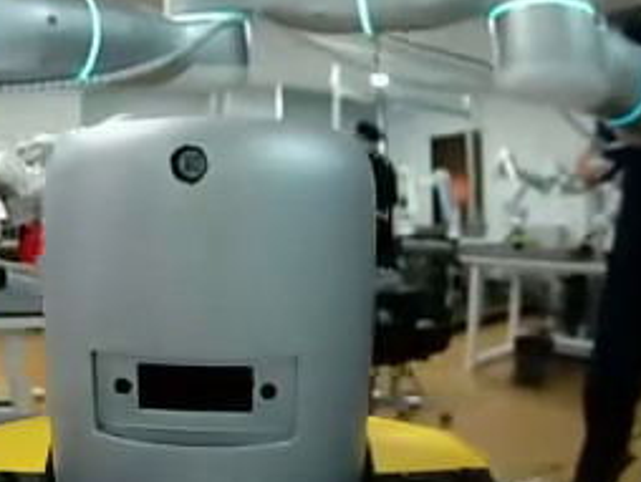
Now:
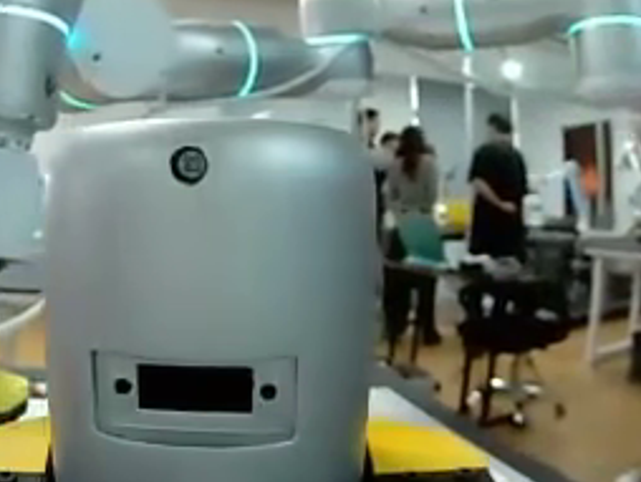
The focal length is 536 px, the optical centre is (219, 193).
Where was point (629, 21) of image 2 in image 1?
[565, 3]
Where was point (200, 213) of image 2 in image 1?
moved
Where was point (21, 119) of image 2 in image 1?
out of view
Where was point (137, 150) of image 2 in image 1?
moved
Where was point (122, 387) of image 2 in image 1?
on the gripper
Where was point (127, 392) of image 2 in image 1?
on the gripper
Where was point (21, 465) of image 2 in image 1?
on the gripper
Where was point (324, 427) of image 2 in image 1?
on the gripper
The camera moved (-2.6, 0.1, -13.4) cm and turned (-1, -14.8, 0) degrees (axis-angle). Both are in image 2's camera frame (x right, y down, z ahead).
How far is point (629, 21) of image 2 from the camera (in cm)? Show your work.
Same point in image 1: (565, 3)
Lens distortion: too large to triangulate
Depth ≈ 45.9 cm
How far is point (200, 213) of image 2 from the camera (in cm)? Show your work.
Same point in image 1: it moved, so can't triangulate
Depth ≈ 6.6 cm
